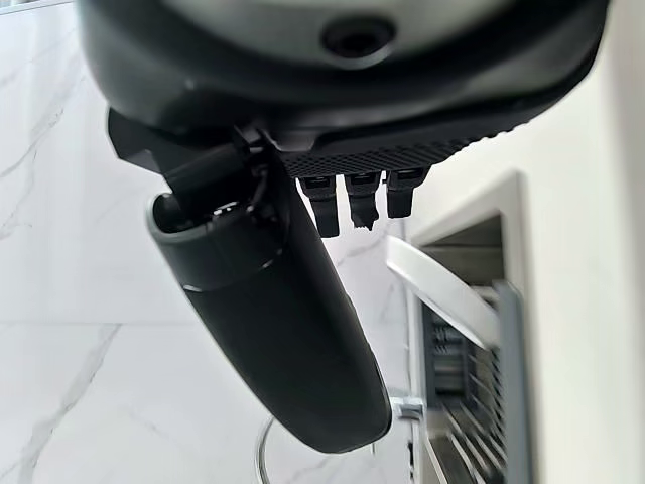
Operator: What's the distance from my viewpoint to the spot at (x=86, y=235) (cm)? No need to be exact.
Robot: The depth is 69 centimeters.
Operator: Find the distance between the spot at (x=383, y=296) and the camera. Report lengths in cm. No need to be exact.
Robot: Its depth is about 66 centimeters.
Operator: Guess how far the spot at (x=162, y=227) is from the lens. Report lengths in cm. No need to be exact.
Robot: It's roughly 5 centimeters from the lens.
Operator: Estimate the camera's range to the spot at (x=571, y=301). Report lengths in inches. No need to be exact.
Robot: I'd say 6 inches.
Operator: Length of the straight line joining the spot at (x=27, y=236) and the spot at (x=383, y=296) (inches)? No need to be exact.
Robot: That's roughly 33 inches.
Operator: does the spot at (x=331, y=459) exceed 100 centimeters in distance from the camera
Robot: No
